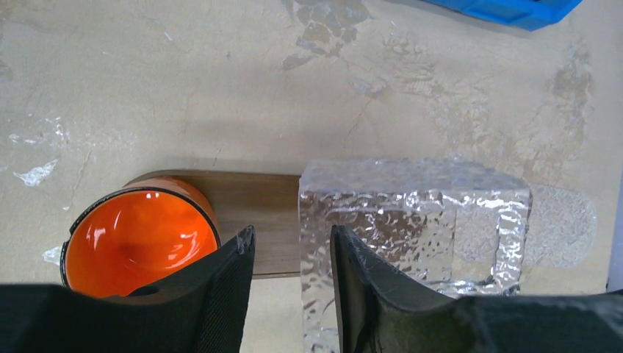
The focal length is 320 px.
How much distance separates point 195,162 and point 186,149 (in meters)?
0.01

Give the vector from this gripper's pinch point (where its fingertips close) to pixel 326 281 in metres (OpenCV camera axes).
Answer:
(0.013, 0.023, 0.000)

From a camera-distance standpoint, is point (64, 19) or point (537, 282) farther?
point (537, 282)

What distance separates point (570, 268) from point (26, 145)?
2.306 ft

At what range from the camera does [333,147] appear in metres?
0.34

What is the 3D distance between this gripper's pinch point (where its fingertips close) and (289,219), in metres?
0.16

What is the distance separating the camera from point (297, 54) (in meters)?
0.32

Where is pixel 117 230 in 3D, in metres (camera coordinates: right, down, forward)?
(-0.158, 0.040, 0.248)

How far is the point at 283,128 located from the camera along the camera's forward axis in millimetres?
323

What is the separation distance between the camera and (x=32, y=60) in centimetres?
25.1

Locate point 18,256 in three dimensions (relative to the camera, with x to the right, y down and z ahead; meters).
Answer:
(-0.248, 0.064, 0.261)

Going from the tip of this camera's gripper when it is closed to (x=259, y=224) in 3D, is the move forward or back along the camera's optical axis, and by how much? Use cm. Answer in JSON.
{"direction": "forward", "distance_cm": 15.0}

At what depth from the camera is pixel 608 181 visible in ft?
1.65

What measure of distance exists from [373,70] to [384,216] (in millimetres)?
254

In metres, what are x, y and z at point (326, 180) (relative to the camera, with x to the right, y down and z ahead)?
(0.005, 0.000, 0.155)

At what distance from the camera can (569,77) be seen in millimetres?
452

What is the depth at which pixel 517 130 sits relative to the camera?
429 mm

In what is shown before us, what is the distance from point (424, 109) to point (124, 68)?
1.031 feet

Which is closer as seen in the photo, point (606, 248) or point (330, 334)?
point (330, 334)

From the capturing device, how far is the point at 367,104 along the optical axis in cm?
35.2

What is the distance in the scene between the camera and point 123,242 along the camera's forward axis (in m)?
0.25

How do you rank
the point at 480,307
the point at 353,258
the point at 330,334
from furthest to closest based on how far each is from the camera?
1. the point at 330,334
2. the point at 353,258
3. the point at 480,307

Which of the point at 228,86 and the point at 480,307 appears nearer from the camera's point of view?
the point at 480,307

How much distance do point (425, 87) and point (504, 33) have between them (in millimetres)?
142

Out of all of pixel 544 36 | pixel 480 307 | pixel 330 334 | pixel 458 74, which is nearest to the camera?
pixel 480 307

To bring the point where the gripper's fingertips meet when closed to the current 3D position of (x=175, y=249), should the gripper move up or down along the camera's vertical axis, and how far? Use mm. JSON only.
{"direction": "down", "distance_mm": 35}

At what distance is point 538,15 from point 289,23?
0.28m
